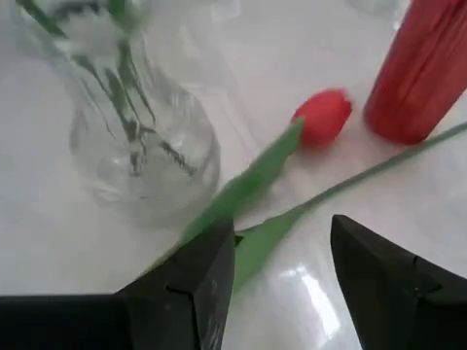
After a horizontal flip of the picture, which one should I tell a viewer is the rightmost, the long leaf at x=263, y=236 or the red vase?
the long leaf
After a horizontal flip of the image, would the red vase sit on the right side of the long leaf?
no
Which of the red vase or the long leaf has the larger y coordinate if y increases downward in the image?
the long leaf
